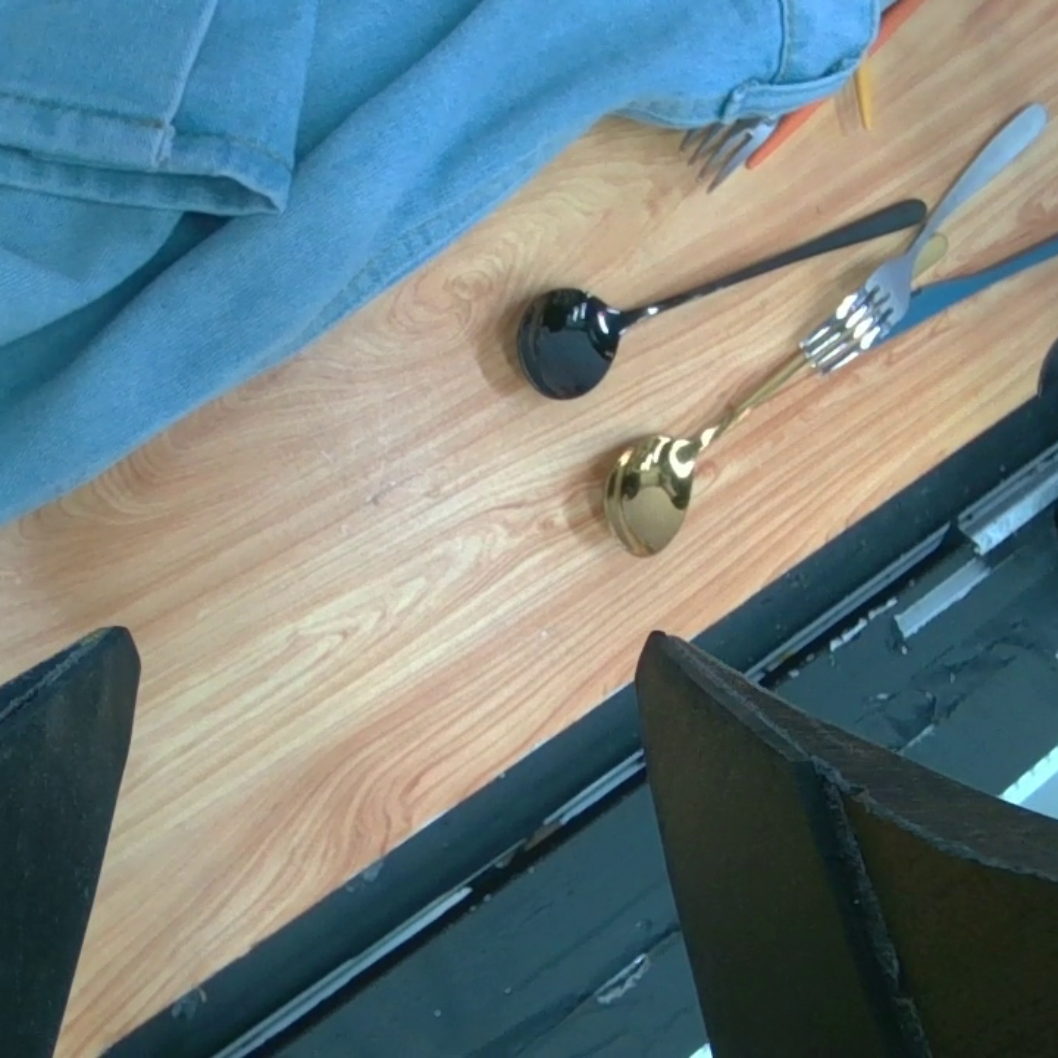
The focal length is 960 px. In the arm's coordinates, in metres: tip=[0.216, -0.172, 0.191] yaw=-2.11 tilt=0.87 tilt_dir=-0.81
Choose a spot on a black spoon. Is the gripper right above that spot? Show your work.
Black spoon: pixel (575, 341)
Spot straight below the gripper: (223, 568)
Gap right in the image ≈ 0.118 m
Gap up in the image ≈ 0.080 m
Image right, in the arm's axes = (cos(yaw), sin(yaw)) = (cos(-2.11), sin(-2.11)) = (-0.513, -0.858)
Image up, in the arm's axes = (-sin(yaw), cos(yaw)) = (0.858, -0.513)
Move = gap right * image right + gap up * image up = 0.118 * (-0.513, -0.858) + 0.080 * (0.858, -0.513) = (0.008, -0.142) m
Goal = tip + move = (0.216, -0.172) + (0.008, -0.142) = (0.224, -0.314) m
Distance to move = sqrt(0.008^2 + (-0.142)^2) = 0.142 m
Lined up (within 0.02 m)? 0.142 >= 0.02, so no
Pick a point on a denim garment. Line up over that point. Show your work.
Denim garment: pixel (100, 221)
Spot straight below the gripper: (223, 568)
Gap right in the image ≈ -0.041 m
Gap up in the image ≈ 0.105 m
Image right, in the arm's axes = (cos(yaw), sin(yaw)) = (cos(-2.11), sin(-2.11)) = (-0.513, -0.858)
Image up, in the arm's axes = (-sin(yaw), cos(yaw)) = (0.858, -0.513)
Move = gap right * image right + gap up * image up = -0.041 * (-0.513, -0.858) + 0.105 * (0.858, -0.513) = (0.111, -0.019) m
Goal = tip + move = (0.216, -0.172) + (0.111, -0.019) = (0.327, -0.191) m
Distance to move = sqrt(0.111^2 + (-0.019)^2) = 0.113 m
Lined up already (within 0.02 m)? 0.113 >= 0.02, so no
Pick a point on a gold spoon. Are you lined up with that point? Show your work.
Gold spoon: pixel (657, 485)
Spot straight below the gripper: (223, 568)
Gap right in the image ≈ 0.155 m
Gap up in the image ≈ 0.030 m
Image right, in the arm's axes = (cos(yaw), sin(yaw)) = (cos(-2.11), sin(-2.11)) = (-0.513, -0.858)
Image up, in the arm's axes = (-sin(yaw), cos(yaw)) = (0.858, -0.513)
Move = gap right * image right + gap up * image up = 0.155 * (-0.513, -0.858) + 0.030 * (0.858, -0.513) = (-0.054, -0.148) m
Goal = tip + move = (0.216, -0.172) + (-0.054, -0.148) = (0.162, -0.320) m
Distance to move = sqrt((-0.054)^2 + (-0.148)^2) = 0.158 m
Lined up (within 0.02 m)? 0.158 >= 0.02, so no
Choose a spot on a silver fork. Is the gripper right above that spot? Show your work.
Silver fork: pixel (885, 275)
Spot straight below the gripper: (223, 568)
Gap right in the image ≈ 0.264 m
Gap up in the image ≈ 0.117 m
Image right, in the arm's axes = (cos(yaw), sin(yaw)) = (cos(-2.11), sin(-2.11)) = (-0.513, -0.858)
Image up, in the arm's axes = (-sin(yaw), cos(yaw)) = (0.858, -0.513)
Move = gap right * image right + gap up * image up = 0.264 * (-0.513, -0.858) + 0.117 * (0.858, -0.513) = (-0.035, -0.287) m
Goal = tip + move = (0.216, -0.172) + (-0.035, -0.287) = (0.181, -0.459) m
Distance to move = sqrt((-0.035)^2 + (-0.287)^2) = 0.289 m
Lined up (within 0.02 m)? 0.289 >= 0.02, so no
